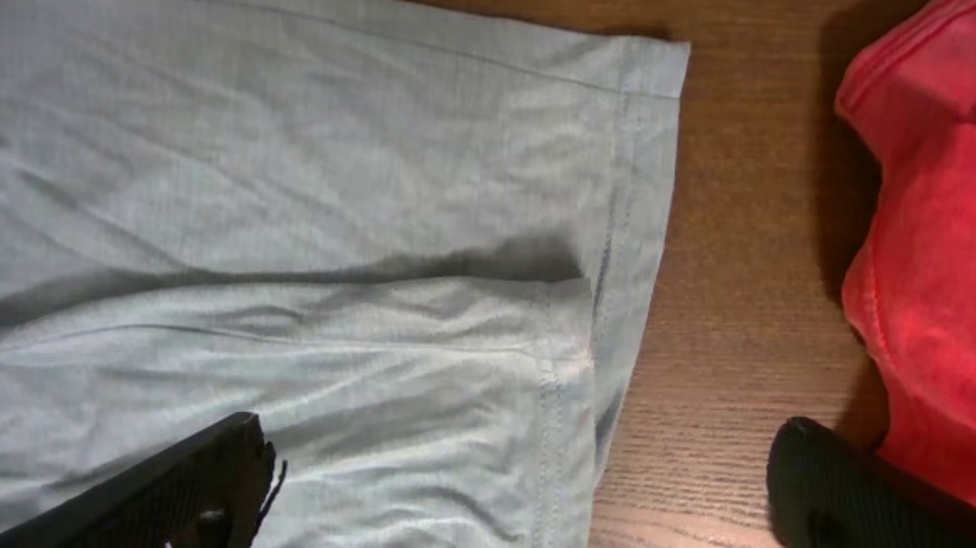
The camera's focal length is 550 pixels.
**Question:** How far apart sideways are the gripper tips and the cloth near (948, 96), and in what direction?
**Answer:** 143 mm to the right

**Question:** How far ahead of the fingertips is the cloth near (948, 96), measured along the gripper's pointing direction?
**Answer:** 114 mm

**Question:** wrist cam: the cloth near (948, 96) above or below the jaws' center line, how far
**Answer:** 41 mm up

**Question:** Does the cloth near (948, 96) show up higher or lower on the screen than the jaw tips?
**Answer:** higher

